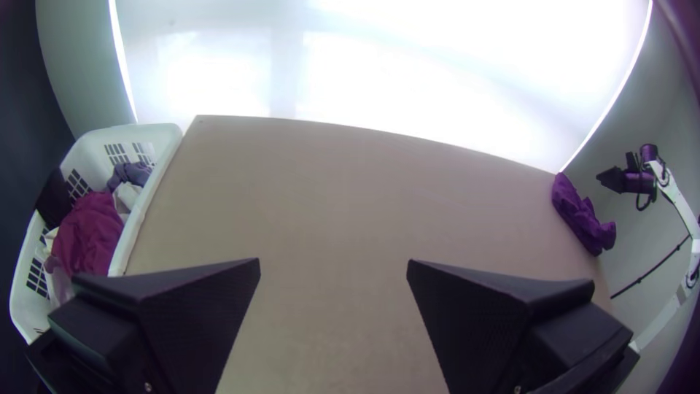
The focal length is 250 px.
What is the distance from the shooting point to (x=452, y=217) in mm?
432

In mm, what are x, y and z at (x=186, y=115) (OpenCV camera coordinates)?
(-501, -296, 722)

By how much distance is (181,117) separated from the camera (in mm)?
727

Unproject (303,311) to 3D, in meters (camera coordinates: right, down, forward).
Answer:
(-0.037, 0.141, 0.299)

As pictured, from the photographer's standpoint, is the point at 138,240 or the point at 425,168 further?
the point at 425,168

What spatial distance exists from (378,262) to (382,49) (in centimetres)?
55.4

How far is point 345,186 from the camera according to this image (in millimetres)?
433

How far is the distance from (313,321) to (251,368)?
0.10m

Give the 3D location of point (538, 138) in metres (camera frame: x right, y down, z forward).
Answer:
(0.849, -0.260, 0.754)

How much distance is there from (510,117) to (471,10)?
0.42 meters

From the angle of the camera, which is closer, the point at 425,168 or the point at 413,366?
the point at 413,366

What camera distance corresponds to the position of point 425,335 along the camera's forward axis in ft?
0.98

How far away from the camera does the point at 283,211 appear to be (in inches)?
15.13

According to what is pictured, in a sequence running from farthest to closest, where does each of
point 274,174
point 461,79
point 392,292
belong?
point 461,79 > point 274,174 > point 392,292

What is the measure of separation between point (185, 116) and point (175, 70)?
0.18m

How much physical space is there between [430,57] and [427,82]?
0.08m

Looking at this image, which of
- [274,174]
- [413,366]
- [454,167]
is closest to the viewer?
[413,366]

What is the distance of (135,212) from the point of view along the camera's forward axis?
0.32 meters

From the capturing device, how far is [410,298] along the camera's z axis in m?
0.33

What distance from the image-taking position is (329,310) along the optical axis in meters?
0.31

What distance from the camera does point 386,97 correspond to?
70.2 cm

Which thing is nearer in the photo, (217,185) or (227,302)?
(227,302)

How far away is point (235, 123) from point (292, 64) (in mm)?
269
